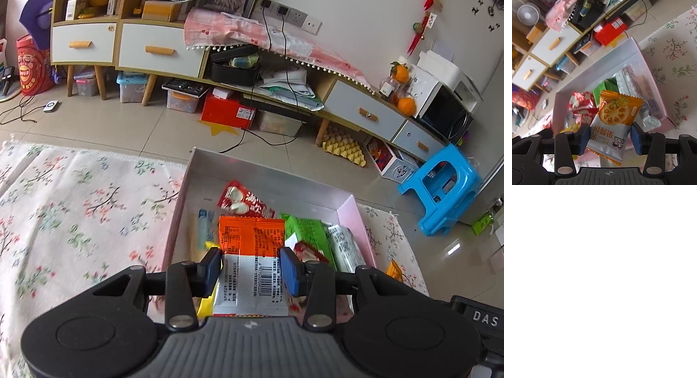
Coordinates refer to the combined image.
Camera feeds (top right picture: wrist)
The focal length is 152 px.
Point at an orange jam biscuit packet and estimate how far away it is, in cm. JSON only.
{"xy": [616, 118], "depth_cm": 13.4}
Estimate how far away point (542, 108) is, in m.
1.330
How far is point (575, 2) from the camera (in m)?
0.811
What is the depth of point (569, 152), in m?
0.071
